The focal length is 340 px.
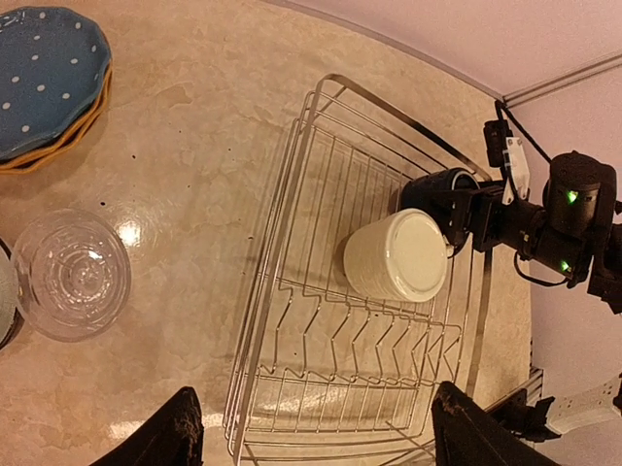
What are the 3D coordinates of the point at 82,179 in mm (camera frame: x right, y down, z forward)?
(-237, -56, 296)

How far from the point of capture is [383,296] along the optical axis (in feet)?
1.208

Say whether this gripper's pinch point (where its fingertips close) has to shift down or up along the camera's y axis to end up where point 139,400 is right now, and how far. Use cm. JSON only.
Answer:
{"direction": "down", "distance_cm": 12.3}

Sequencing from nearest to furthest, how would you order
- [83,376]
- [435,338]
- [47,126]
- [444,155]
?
[47,126] → [83,376] → [435,338] → [444,155]

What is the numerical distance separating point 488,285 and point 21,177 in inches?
29.45

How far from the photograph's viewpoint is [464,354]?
0.550 meters

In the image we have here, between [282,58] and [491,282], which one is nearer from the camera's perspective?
[282,58]

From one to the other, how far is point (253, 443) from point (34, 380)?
0.838ft

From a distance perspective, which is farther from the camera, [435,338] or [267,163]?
[435,338]

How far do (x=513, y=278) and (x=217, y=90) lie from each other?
0.687 m

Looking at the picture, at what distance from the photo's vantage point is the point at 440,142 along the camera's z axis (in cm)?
40.9

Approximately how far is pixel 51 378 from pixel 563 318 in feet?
3.280

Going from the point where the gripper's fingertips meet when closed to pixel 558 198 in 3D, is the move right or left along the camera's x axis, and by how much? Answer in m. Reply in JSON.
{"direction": "right", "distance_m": 0.223}

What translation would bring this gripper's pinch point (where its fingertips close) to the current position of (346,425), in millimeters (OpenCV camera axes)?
(45, 209, 320)

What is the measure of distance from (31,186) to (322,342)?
379mm

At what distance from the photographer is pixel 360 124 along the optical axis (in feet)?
1.596

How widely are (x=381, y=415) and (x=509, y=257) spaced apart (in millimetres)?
450

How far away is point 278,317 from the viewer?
0.388 meters

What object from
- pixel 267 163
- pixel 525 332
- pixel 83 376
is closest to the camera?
pixel 83 376

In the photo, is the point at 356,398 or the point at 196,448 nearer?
the point at 196,448

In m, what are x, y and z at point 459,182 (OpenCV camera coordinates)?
(0.166, -0.059, 0.362)

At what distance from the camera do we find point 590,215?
0.237 meters

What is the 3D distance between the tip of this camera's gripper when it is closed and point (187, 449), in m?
0.041

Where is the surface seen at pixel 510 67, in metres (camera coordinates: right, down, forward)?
(0.473, -0.396, 0.656)

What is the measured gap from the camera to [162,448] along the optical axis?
0.067 m

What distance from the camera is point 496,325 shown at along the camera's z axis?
2.016ft

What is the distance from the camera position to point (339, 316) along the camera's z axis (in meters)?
0.429
